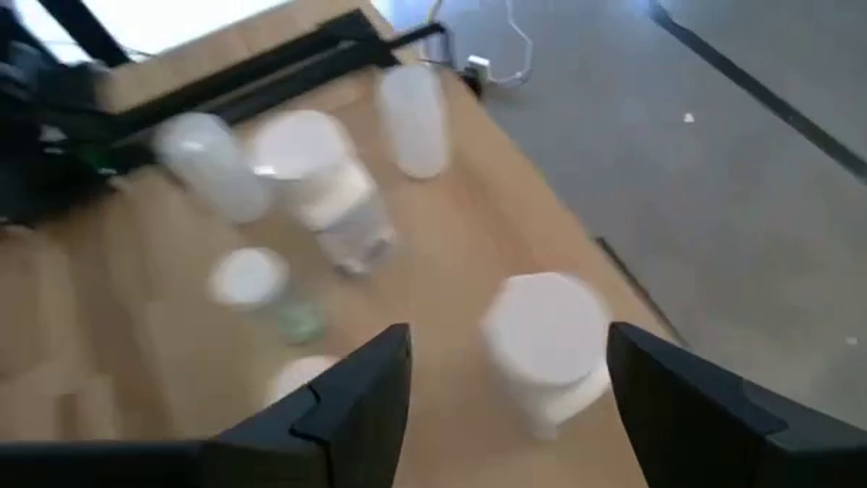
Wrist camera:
fingertip offset to the white bottle (inches; use signs: + is right and up and forward):
+0.5, -0.9, +1.4
